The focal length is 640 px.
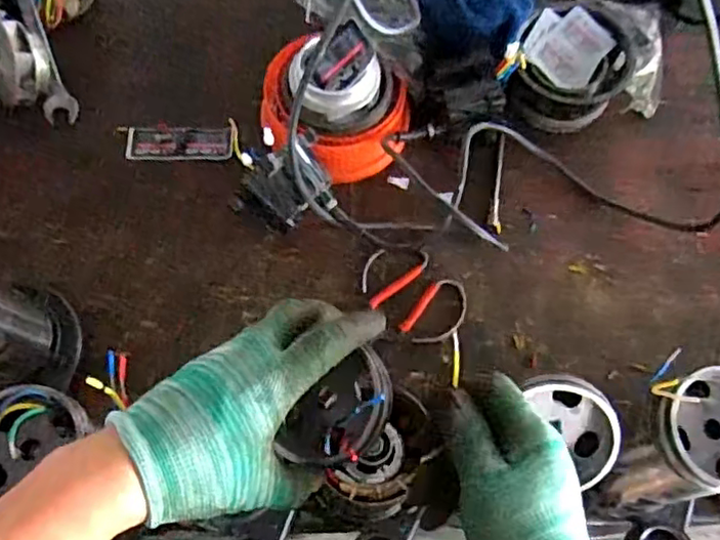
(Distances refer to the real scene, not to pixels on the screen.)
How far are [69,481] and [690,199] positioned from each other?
709 mm

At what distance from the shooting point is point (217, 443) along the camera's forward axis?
34.2 cm

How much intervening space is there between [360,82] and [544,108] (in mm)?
211

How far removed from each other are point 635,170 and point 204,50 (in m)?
0.561

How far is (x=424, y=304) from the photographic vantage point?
692mm

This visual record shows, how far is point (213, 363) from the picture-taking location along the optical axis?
0.373m

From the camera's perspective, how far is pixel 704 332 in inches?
27.18

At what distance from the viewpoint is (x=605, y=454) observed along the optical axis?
17.73 inches

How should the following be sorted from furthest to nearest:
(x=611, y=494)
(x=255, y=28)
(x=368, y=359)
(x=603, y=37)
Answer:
(x=255, y=28), (x=603, y=37), (x=611, y=494), (x=368, y=359)

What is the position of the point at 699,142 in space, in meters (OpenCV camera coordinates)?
(0.390, -0.143, 0.773)

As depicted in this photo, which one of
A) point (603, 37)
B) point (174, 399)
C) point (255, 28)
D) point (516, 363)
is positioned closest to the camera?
point (174, 399)

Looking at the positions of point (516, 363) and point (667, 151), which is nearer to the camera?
point (516, 363)

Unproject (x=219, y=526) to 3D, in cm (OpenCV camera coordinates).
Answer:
(-13.1, 24.0, 57.6)

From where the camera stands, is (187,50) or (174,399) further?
(187,50)

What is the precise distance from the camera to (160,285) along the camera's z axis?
2.292 feet

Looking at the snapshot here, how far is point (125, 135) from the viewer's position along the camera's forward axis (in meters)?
0.768

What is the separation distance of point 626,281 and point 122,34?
697mm

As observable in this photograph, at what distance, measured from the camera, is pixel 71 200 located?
2.420ft

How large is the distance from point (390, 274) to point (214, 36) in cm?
40.8

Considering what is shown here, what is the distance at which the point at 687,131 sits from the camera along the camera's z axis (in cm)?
78.3

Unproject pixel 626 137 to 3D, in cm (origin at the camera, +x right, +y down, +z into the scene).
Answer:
(31.9, -15.5, 80.3)

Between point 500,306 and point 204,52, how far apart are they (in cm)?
50.8

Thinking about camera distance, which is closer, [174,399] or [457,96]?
[174,399]
